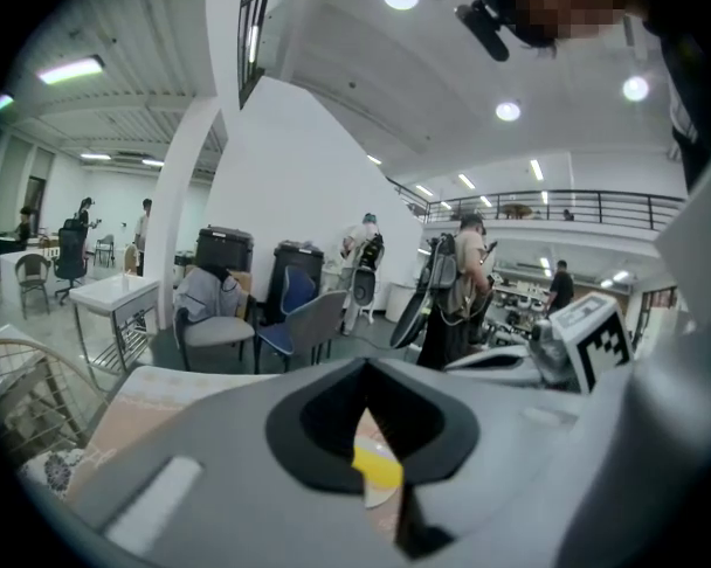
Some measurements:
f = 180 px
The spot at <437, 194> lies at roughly 7.1 m from the camera.
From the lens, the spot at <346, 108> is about 4.1 m away.
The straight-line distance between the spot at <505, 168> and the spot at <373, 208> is 5.9 m.
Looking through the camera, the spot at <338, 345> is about 2.0 m away.
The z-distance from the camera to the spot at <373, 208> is 3.0 m.
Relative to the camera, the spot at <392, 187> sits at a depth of 3.1 m.
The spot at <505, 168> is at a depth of 4.4 m.
